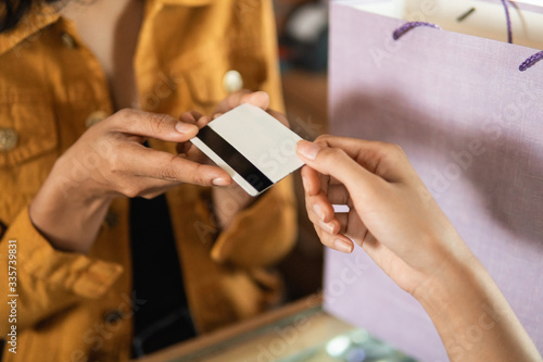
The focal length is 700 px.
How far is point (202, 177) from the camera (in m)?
0.54
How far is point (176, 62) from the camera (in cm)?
77.5
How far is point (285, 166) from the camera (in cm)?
54.4
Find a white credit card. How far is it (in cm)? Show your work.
Position in the image: (250, 147)
Endpoints: (202, 128), (299, 167)
Span in pixels = √((299 − 202)² + (167 − 128)²) = 105 px
Physical span ≈ 8.3 cm
Distance = focal length × physical span / span in pixels = 700 × 8.3 / 105 = 55.3 cm
